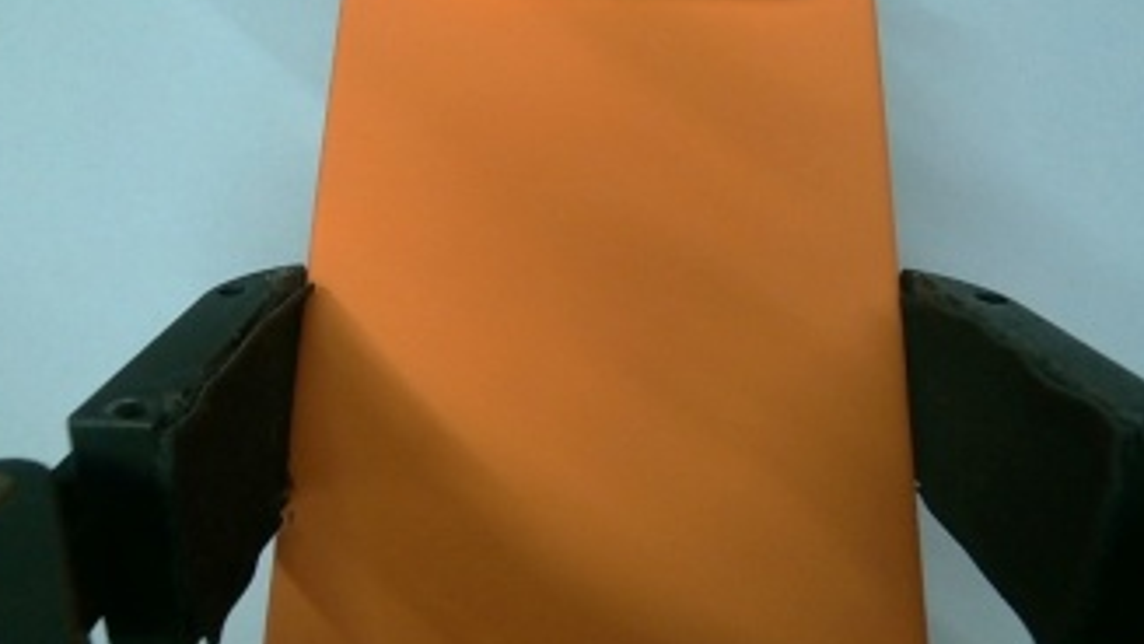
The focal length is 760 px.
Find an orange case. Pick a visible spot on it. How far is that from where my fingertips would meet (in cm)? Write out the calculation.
Where the fingertips would meet: pixel (580, 296), depth ≈ 11.2 cm
Orange case: pixel (606, 456), depth ≈ 7.8 cm
Ahead = object depth − fingertip depth = 7.8 − 11.2 = -3.4 cm
Right of the fingertips ≈ 0.0 cm
Down from the fingertips ≈ 1.4 cm
Distance = √(ahead² + right² + down²) = √((-3.4)² + 0.0² + 1.4²) = 3.7 cm
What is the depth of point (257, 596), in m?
0.12
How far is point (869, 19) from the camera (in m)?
0.09
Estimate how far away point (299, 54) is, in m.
0.17
